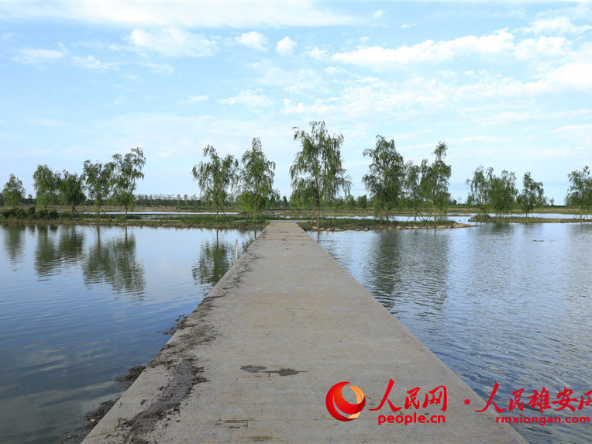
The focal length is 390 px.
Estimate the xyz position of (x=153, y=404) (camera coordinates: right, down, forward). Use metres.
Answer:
(-1.37, 1.76, 3.78)

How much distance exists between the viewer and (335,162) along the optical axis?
39971 millimetres

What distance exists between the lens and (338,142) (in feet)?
131

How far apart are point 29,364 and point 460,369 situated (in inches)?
302

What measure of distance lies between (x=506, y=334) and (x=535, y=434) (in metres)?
4.20

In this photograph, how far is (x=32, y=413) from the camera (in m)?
5.39

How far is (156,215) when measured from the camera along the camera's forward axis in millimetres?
67311

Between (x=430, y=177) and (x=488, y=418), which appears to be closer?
(x=488, y=418)

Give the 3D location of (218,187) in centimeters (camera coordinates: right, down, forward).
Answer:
(-950, -430, 4855)

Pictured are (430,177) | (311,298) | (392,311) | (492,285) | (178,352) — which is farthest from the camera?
(430,177)

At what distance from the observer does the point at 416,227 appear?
4643 cm

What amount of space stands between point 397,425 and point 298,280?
23.2ft

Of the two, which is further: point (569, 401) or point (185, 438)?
point (569, 401)

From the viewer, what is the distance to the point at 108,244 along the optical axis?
27131 millimetres

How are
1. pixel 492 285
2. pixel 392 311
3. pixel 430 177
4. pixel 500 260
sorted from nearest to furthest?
pixel 392 311 → pixel 492 285 → pixel 500 260 → pixel 430 177

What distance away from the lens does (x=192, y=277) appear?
15476mm

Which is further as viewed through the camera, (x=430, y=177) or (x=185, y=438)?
(x=430, y=177)

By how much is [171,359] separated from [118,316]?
19.7ft

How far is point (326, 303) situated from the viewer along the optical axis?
315 inches

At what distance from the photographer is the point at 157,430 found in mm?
3321

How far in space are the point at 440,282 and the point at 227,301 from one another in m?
9.37

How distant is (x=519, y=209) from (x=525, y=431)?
83580 mm

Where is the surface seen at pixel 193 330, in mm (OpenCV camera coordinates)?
(-1620, 1711, 6214)
